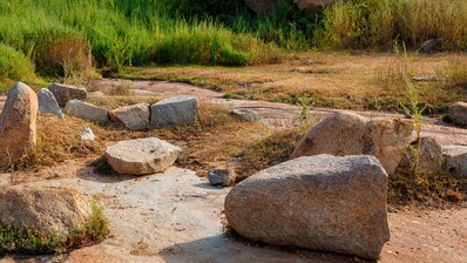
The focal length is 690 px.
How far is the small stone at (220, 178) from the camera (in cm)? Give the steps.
Edges: (206, 178), (237, 175)
Real span ≈ 18.7 cm
Span in the image = √((237 - 206)² + (178 - 175)²) = 31 px
Depth = focal length · real span / span in the image = 690 · 18.7 / 31 = 416.2 cm
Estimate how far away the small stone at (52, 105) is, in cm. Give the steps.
Edges: (42, 87), (59, 118)
Real span ≈ 27.0 cm
Span in the image = √((59 - 42)² + (118 - 87)²) = 35 px
Depth = focal length · real span / span in the image = 690 · 27.0 / 35 = 532.3 cm
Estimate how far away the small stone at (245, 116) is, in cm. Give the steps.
Edges: (230, 111), (260, 118)
Real span ≈ 25.6 cm
Span in the image = √((260 - 230)² + (118 - 111)²) = 31 px
Depth = focal length · real span / span in the image = 690 · 25.6 / 31 = 569.8 cm
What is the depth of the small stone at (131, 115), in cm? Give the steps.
Edges: (109, 117), (149, 117)
Real span ≈ 31.5 cm
Span in the image = 149 - 109 = 40 px
Depth = focal length · real span / span in the image = 690 · 31.5 / 40 = 543.4 cm
